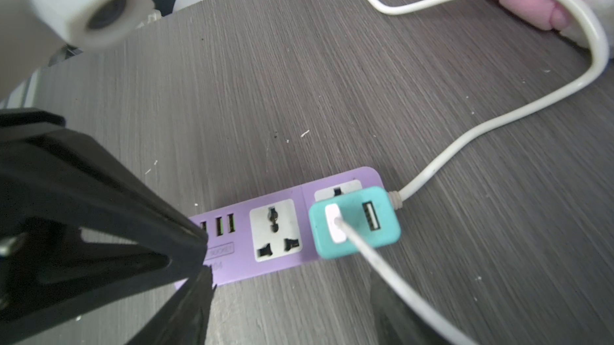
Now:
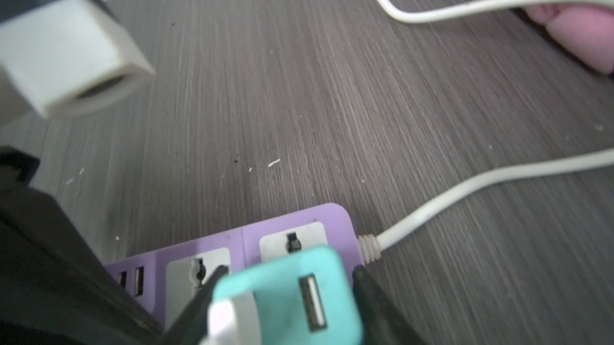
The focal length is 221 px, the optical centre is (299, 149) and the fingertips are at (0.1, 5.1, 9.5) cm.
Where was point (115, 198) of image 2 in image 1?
[187, 177]
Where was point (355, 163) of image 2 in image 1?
[367, 124]
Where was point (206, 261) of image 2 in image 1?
[277, 209]
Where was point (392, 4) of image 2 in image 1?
[380, 2]
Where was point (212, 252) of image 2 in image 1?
[281, 202]
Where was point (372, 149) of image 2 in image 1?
[378, 112]
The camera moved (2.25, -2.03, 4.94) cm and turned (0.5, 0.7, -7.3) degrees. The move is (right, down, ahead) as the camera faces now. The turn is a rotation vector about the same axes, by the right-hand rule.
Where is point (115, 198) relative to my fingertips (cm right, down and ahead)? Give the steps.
In image 1: (187, 177)
Lens distortion: small
Without the rotation = (187, 177) rotated by (-0.5, -0.7, 7.3) degrees = (181, 164)
Shift in x = 181 − 115 = 66 px
Pixels from centre = 181 − 299 = -118 px
Depth = (focal length × move right − pixels from centre × move ahead) / shift = (221 × 2.25 − (-118) × 4.94) / 66 = (497.25 − (-582.92)) / 66 = 1080.17 / 66 = 16.4 cm
Right of the camera ≈ -13.6 cm
Down from the camera ≈ 3.4 cm
From the fingertips = (right, down, depth) − fingertips = (-13.6, 3.4, 16.4) − (0.1, 5.1, 9.5) = (-13.7, -1.7, 6.9) cm
Between the fingers? no
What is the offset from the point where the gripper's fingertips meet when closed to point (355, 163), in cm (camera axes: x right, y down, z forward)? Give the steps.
In image 1: (367, 124)
Lens distortion: small, but non-square pixels can throw off triangulation
Estimated depth ≈ 15.1 cm
Right of the camera = (x − centre x) × depth / focal length = (355 − 299) × 15.1 / 221 = 3.8 cm
Down from the camera = (y − centre y) × depth / focal length = (163 − 149) × 15.1 / 221 = 1.0 cm
From the fingertips = (right, down, depth) − fingertips = (3.8, 1.0, 15.1) − (0.1, 5.1, 9.5) = (3.7, -4.1, 5.6) cm
Between the fingers? no
